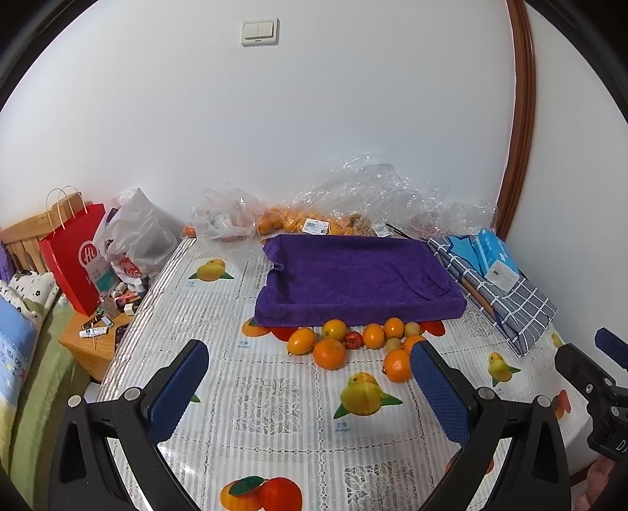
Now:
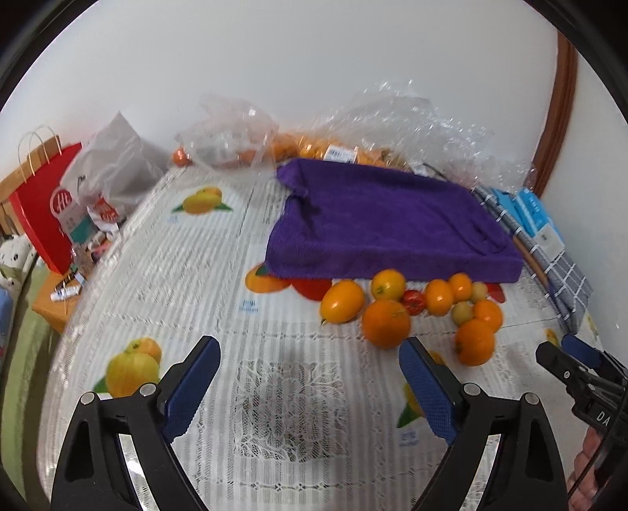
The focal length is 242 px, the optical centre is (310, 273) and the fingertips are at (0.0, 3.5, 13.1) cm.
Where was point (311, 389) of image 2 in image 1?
[279, 392]
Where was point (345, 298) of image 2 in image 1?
[302, 339]
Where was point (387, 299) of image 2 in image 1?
[330, 339]
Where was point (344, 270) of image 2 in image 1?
[306, 320]
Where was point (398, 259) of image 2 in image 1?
[340, 312]
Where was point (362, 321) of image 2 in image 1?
[313, 353]
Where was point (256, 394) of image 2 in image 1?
[246, 394]
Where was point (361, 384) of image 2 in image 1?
[311, 391]
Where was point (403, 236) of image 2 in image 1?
[356, 292]
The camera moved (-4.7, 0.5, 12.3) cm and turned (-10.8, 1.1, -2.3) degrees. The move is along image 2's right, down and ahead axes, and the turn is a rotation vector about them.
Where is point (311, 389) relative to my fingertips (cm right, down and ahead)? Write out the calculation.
Match in image 1: (279, 392)
Lens distortion: too large to triangulate
Estimated depth ≈ 16.2 cm
Right of the camera ≈ 0.1 cm
Down from the camera ≈ 8.4 cm
Offset = (right, down, depth) − fingertips = (0.1, 8.4, 16.2) − (0.0, 3.5, 13.1) = (0.1, 4.9, 3.1) cm
Between the fingers? no
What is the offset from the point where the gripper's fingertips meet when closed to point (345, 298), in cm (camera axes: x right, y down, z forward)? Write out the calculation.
Match in image 1: (302, 339)
Lens distortion: small
With the camera's turn undone = (302, 339) rotated by (10.8, -1.1, 2.3) degrees = (296, 291)
Parallax in x = 296 − 345 = -49 px
Pixels from centre = 296 − 310 = -14 px
Depth = (focal length × move right − pixels from centre × move ahead) ÷ parallax = (242 × (-4.7) − (-14) × 12.3) ÷ (-49) = (-1137.4 − (-172.2)) ÷ (-49) = -965.2 ÷ (-49) = 19.7 cm
Right of the camera = (x − centre x) × depth ÷ focal length = (345 − 310) × 19.7 ÷ 242 = 2.8 cm
Down from the camera = (y − centre y) × depth ÷ focal length = (298 − 273) × 19.7 ÷ 242 = 2.0 cm
Offset = (right, down, depth) − fingertips = (2.8, 2.0, 19.7) − (0.0, 3.5, 13.1) = (2.8, -1.5, 6.6) cm
Between the fingers? no
